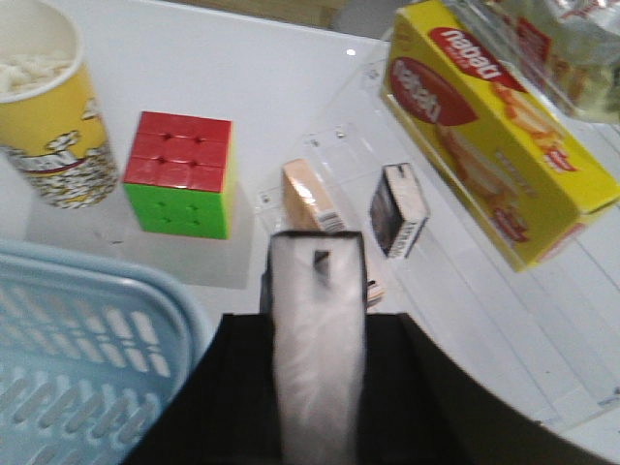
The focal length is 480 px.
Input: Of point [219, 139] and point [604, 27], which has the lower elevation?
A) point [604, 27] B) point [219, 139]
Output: B) point [219, 139]
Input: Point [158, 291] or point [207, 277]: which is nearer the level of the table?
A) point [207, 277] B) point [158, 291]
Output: A) point [207, 277]
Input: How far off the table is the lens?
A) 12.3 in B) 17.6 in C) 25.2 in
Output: B) 17.6 in
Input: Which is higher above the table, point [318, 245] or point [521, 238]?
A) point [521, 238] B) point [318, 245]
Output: B) point [318, 245]
